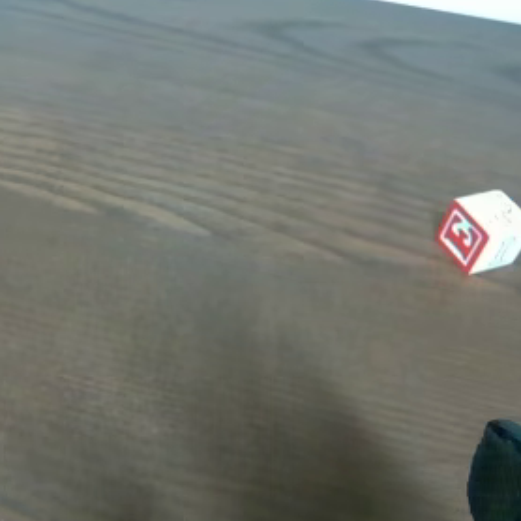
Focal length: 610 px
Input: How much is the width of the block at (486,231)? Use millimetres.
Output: 44 mm
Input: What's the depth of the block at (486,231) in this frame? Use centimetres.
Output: 30.0 cm
